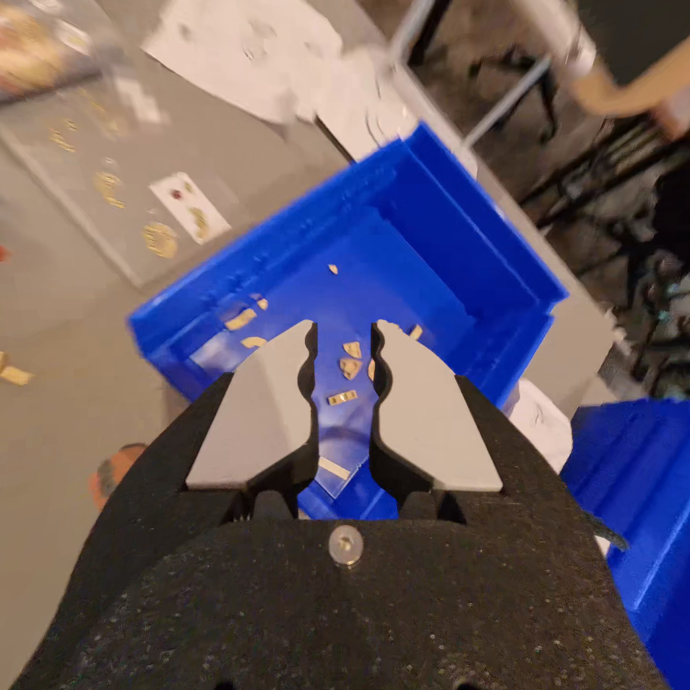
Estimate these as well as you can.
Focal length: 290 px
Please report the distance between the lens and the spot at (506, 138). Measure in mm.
1734
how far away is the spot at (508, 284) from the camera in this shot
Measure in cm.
30.1
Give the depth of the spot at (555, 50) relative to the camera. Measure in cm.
25.0
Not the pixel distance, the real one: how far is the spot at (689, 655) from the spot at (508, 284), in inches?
17.3
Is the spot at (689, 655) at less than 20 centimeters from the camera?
No
